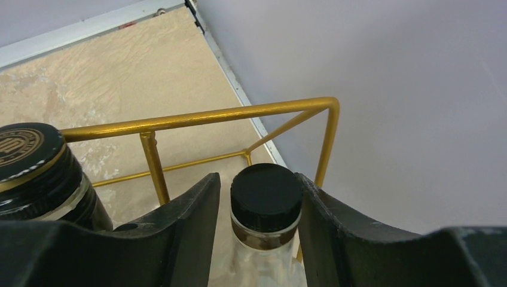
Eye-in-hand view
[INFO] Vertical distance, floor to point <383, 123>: 0.17 m.
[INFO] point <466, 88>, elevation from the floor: 0.22 m.
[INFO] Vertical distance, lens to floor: 0.31 m.
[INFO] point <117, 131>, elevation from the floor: 0.21 m.
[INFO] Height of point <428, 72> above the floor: 0.21 m.
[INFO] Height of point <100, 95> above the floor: 0.00 m.
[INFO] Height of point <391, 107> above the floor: 0.18 m.
